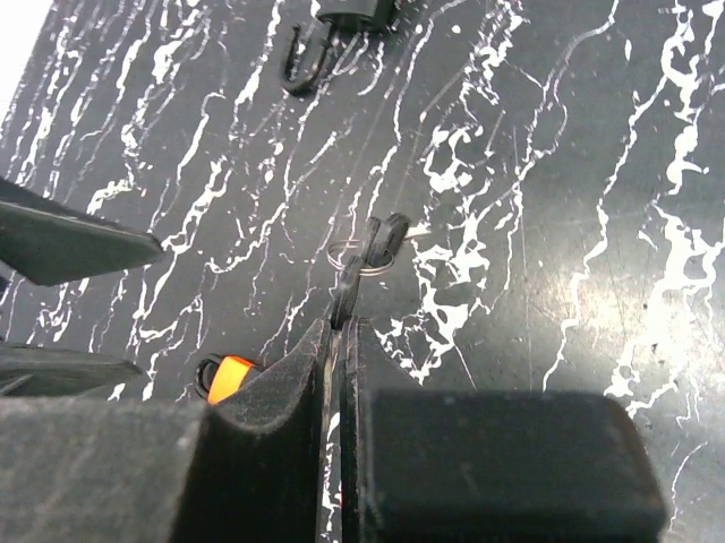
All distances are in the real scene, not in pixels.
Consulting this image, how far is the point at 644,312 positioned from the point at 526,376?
63 mm

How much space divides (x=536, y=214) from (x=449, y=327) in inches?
3.08

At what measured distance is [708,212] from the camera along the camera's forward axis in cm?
20.7

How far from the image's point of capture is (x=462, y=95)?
0.898 feet

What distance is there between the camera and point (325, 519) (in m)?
0.26

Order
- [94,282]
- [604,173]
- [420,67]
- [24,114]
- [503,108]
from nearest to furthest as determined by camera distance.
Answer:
[604,173]
[503,108]
[420,67]
[94,282]
[24,114]

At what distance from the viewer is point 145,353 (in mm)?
356

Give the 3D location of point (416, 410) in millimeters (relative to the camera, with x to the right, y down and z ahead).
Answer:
(4, 10, 34)

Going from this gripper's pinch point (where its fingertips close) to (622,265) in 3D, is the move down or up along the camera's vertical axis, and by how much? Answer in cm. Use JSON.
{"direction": "up", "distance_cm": 2.2}

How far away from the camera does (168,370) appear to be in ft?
1.12

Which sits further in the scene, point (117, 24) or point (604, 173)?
point (117, 24)

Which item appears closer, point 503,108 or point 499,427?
point 499,427

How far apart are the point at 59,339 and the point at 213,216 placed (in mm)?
206

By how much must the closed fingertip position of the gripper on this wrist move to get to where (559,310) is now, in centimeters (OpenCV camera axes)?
(10.9, 0.1, 7.9)

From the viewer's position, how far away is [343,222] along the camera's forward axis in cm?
29.5

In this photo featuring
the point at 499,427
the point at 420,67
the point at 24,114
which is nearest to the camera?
the point at 499,427

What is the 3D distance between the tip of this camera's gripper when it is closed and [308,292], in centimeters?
15.1

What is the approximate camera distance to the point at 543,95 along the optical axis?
0.826 feet

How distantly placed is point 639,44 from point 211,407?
11.30 inches

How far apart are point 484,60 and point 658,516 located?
290mm

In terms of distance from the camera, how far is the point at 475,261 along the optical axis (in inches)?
9.91

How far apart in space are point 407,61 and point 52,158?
1.325 feet

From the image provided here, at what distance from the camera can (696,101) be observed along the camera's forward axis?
0.22 m

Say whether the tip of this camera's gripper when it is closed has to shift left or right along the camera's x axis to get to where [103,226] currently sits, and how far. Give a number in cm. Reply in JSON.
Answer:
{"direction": "left", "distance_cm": 11.2}

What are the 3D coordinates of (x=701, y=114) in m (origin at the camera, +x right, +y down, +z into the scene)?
(0.166, -0.079, 0.216)

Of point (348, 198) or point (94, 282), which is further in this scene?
point (94, 282)

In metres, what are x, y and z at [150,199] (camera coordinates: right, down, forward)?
(-0.187, -0.067, 0.388)
